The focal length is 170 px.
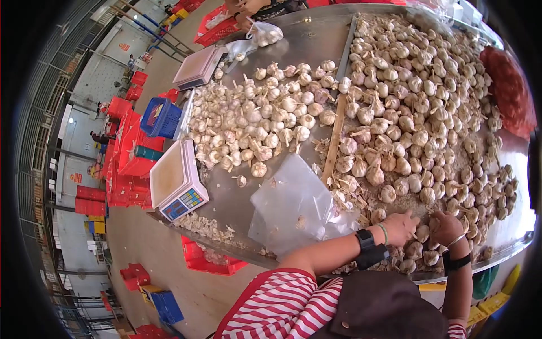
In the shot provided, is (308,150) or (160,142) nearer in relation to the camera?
(308,150)

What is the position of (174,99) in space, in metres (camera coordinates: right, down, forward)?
(-1.041, -0.725, 1.410)

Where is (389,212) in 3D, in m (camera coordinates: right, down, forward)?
(0.329, 0.122, 0.422)

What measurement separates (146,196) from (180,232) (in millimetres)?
1763

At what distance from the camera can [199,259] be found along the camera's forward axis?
141.9 centimetres

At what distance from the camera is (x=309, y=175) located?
0.506 m

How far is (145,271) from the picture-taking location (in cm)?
211.8

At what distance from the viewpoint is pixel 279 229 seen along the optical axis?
0.502 m

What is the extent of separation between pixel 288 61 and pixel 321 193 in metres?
0.729

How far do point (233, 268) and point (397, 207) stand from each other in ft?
3.993

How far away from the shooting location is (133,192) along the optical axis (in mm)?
1671

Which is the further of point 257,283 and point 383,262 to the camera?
point 383,262

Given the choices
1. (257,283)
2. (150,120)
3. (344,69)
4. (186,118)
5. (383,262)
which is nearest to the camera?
(257,283)

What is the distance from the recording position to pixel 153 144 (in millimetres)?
1153

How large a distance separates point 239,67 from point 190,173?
25.87 inches

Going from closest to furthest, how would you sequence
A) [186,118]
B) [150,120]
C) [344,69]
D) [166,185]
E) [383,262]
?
1. [383,262]
2. [344,69]
3. [166,185]
4. [186,118]
5. [150,120]

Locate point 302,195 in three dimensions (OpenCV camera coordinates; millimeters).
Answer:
(72, 71, 495)

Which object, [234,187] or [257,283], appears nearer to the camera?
[257,283]

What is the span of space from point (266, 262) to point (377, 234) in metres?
0.374

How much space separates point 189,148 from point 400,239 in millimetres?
849

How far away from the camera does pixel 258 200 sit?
0.590 m

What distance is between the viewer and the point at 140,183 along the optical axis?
1787 millimetres

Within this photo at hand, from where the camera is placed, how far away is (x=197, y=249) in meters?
1.496
